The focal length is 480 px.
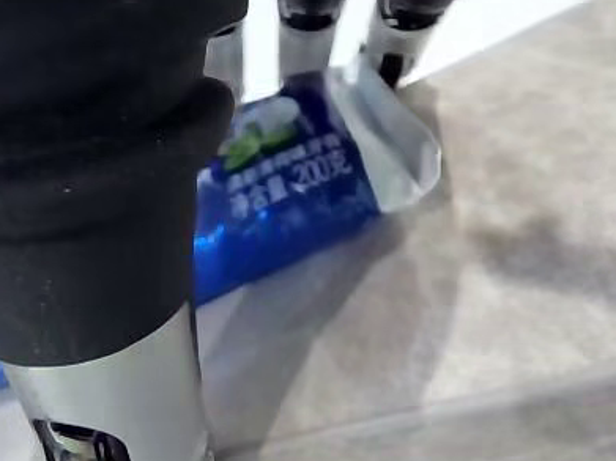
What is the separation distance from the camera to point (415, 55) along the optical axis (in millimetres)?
128

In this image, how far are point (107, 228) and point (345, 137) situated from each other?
0.227 feet

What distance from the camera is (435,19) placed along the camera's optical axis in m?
0.116

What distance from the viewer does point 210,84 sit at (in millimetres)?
62

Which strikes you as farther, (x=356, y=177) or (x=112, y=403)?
(x=356, y=177)

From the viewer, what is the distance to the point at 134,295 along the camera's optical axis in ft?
0.208

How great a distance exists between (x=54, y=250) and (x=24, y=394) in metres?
0.026

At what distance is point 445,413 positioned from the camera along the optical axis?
8.3cm

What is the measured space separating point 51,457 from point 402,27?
0.115 meters

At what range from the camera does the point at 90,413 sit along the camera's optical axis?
2.69 inches

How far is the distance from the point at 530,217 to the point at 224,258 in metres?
0.063

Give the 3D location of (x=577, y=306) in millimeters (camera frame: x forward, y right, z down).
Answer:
(74, 39, 11)

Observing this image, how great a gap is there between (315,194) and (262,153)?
19mm

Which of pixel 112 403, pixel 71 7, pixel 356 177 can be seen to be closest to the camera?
pixel 71 7

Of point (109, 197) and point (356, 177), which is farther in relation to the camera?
point (356, 177)

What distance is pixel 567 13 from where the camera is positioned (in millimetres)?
115

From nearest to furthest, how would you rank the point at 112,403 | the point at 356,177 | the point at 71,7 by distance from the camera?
1. the point at 71,7
2. the point at 112,403
3. the point at 356,177

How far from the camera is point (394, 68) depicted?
12.8cm

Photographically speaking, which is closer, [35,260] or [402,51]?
[35,260]

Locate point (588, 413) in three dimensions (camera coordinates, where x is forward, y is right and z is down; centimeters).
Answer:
(8.3, 4.5, 2.9)

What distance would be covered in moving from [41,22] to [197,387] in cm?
6.3

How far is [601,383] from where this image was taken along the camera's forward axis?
7.9 centimetres

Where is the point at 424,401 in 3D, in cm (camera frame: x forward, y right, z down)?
(8.3, 1.9, 2.8)
